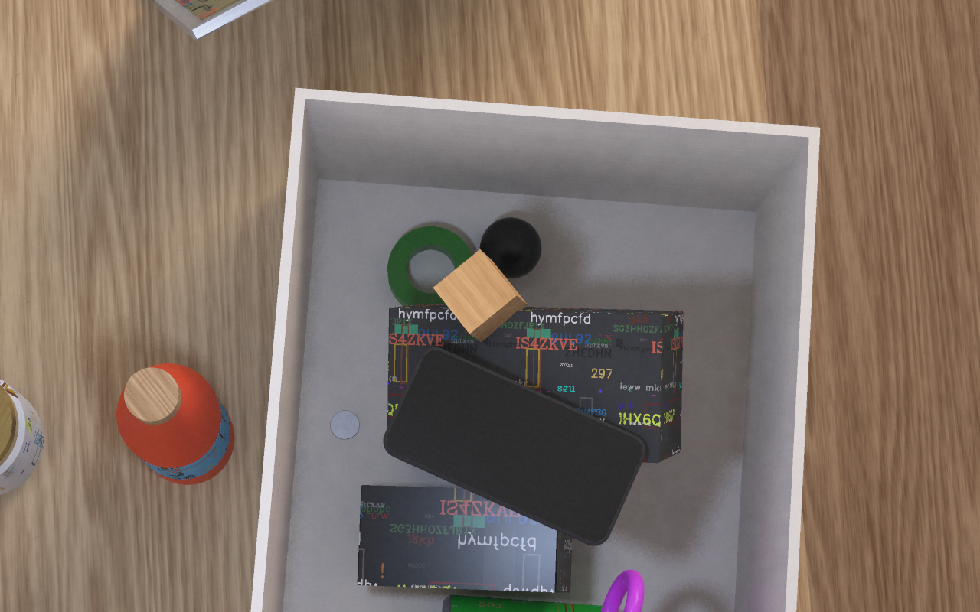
<question>The coin seen at (344,424) — depth? No need to be exact.</question>
<answer>1.6 metres.</answer>
<question>depth of pixel (50,581)
No need to be exact.</question>
<answer>1.6 metres.</answer>
<question>If you measured straight from the block seen at (479,295) to the coin seen at (344,424) with a ruler, what would you get? No need to be exact.</question>
<answer>0.2 metres.</answer>
<question>Are the camera and the ball seen at (512,246) separated by more than 1 metre?</question>
<answer>Yes.</answer>
<question>Estimate the true distance between the ball seen at (512,246) and the box seen at (455,542). No need to be exact.</question>
<answer>0.2 metres.</answer>
<question>What distance is the block seen at (479,295) from the camera at? No need to be exact.</question>
<answer>1.4 metres.</answer>
